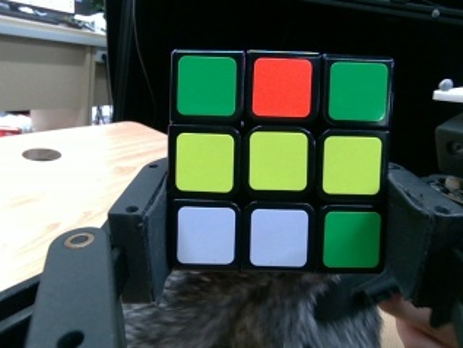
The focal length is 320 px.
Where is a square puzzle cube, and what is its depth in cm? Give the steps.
Location: (282, 113)
Edge pixels: (275, 270), (282, 52)
Apparent size = sqrt((282 - 275)**2 + (270 - 52)**2) = 218 px
Physical size ~ 5.9 cm
Depth = focal length * physical size / apparent size = 320 * 5.9 / 218 = 8.7 cm
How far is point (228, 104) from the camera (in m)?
0.086
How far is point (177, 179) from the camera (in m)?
0.089
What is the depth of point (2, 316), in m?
0.063
